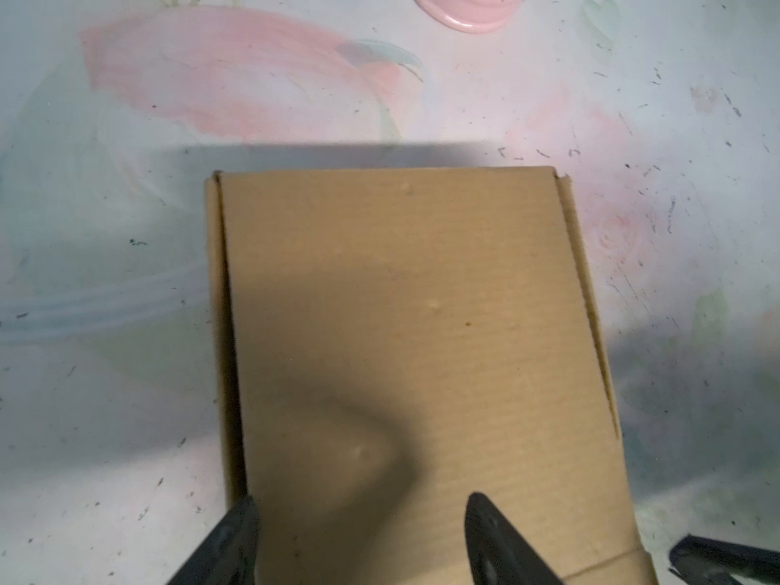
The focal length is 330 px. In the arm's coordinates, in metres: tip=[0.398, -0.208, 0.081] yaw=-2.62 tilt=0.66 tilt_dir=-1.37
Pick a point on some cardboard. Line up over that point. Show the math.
Cardboard: at (422, 386)
Spot straight below the gripper: (351, 502)
Gap right in the image ≈ 0.025 m
Gap up in the image ≈ 0.032 m
Image right, in the arm's axes = (cos(yaw), sin(yaw)) = (cos(-2.62), sin(-2.62)) = (-0.867, -0.498)
Image up, in the arm's axes = (-sin(yaw), cos(yaw)) = (0.498, -0.867)
Move = gap right × image right + gap up × image up = 0.025 × (-0.867, -0.498) + 0.032 × (0.498, -0.867) = (-0.006, -0.040) m
Target = tip + move = (0.398, -0.208) + (-0.006, -0.040) = (0.392, -0.248) m
Length of the move = √((-0.006)² + (-0.040)²) = 0.040 m
Lined up before the move (within 0.02 m)? 0.040 ≥ 0.02, so no
